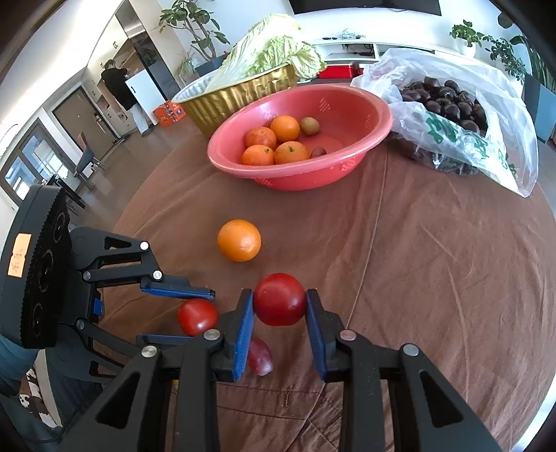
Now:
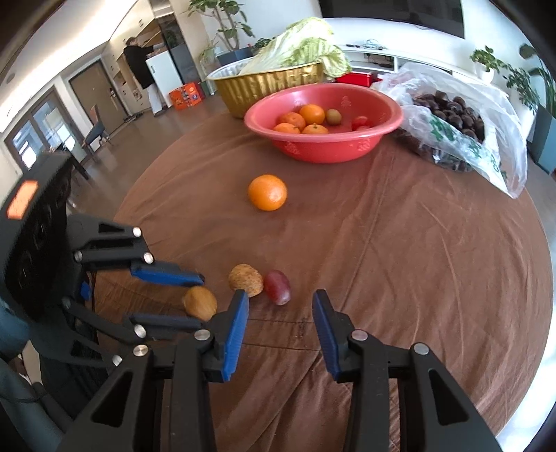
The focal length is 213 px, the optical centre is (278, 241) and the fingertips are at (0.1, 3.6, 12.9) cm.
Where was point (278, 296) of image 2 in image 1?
[259, 369]
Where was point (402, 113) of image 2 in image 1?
[391, 114]
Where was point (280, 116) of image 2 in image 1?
[250, 134]
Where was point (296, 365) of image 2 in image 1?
[284, 432]
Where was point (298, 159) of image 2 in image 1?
[273, 189]
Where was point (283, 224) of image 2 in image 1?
[261, 275]
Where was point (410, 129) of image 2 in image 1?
[402, 131]
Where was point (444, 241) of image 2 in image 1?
[451, 274]
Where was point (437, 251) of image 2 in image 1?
[443, 291]
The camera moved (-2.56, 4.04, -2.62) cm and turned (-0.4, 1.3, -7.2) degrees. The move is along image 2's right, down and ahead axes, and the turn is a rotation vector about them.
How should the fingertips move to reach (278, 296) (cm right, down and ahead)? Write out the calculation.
Same point in image 1: (259, 369)
Lens distortion: too large to triangulate
Estimated depth ≈ 14.5 cm
Right of the camera = (x - centre x) × depth / focal length = (278 - 278) × 14.5 / 213 = 0.0 cm
Down from the camera = (y - centre y) × depth / focal length = (296 - 241) × 14.5 / 213 = 3.7 cm
From the fingertips = (right, down, depth) - fingertips = (0.0, 3.7, 14.5) - (0.1, 3.6, 12.9) = (-0.1, 0.1, 1.6) cm
Would closing now pinch that exact spot? maybe
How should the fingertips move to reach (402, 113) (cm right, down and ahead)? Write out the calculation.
Same point in image 1: (391, 114)
Lens distortion: too large to triangulate
Estimated depth ≈ 17.8 cm
Right of the camera ≈ 14.0 cm
Down from the camera ≈ -14.4 cm
From the fingertips = (right, down, depth) - fingertips = (14.0, -14.4, 17.8) - (0.1, 3.6, 12.9) = (13.9, -18.0, 4.9) cm
Would closing now pinch that exact spot? no
